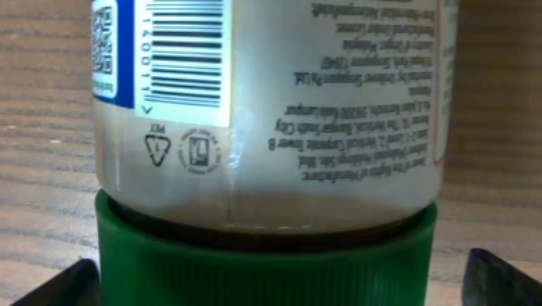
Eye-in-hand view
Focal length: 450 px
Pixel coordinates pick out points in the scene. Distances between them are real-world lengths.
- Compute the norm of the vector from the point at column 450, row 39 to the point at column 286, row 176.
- 3.7 cm
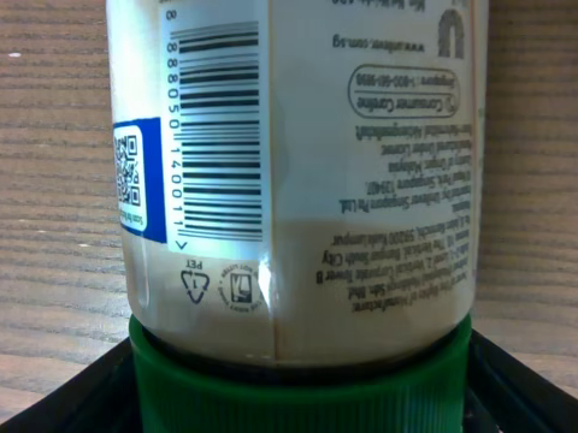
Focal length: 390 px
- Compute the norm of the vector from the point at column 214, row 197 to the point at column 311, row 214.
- 1.4 cm
